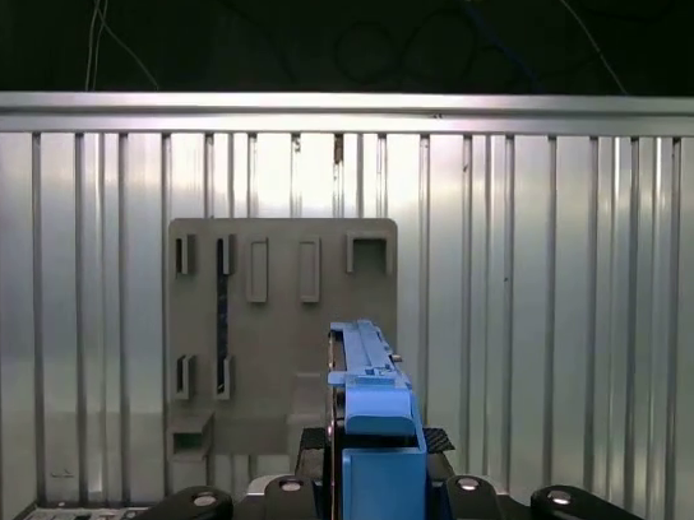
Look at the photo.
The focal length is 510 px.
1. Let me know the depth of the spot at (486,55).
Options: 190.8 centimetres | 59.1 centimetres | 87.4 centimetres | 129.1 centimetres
129.1 centimetres
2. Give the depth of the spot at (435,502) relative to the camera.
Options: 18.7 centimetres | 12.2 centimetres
12.2 centimetres
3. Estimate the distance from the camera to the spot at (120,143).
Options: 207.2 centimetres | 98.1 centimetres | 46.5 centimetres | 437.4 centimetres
46.5 centimetres
